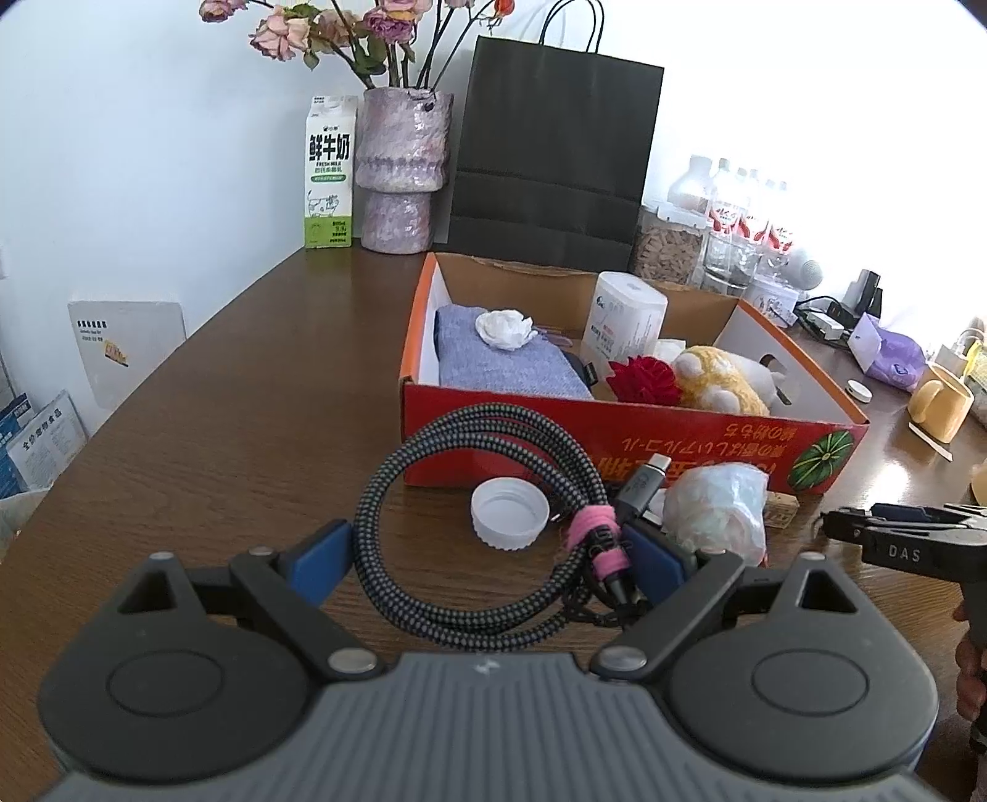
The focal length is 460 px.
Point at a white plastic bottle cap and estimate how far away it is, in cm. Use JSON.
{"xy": [509, 508], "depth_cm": 23.9}
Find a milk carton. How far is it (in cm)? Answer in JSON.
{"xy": [330, 126], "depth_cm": 53.1}
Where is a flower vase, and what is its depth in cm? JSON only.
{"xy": [402, 126], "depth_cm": 51.0}
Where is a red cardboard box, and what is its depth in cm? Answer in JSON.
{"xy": [803, 449], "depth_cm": 25.8}
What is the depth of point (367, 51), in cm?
46.0
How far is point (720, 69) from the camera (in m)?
0.511
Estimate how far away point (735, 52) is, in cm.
48.7
